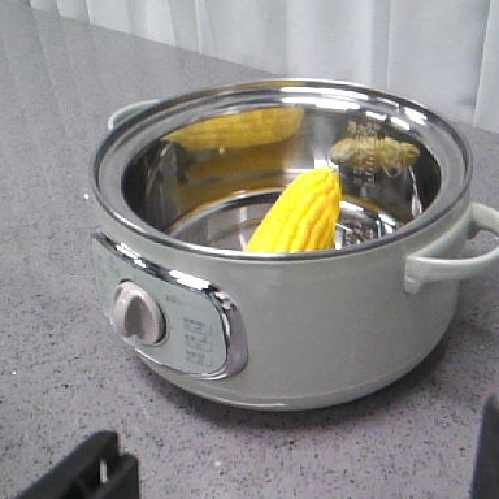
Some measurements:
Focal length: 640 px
Is it an upward or downward move in the gripper's image to point at the corn at (263, 126)? Tell me briefly. Up in the wrist-cam view.
For the next grasp on the corn at (263, 126), shift left or shift right? Tell me briefly. Easy: left.
What forward advance puts the fingertips level with the pot at (303, 330) (cm)? Tell me briefly. I'd say 22.0 centimetres.
How much does the wrist need to advance for the fingertips to be even with the corn at (263, 126) (cm)? Tell me briefly. Something like 41.3 centimetres.
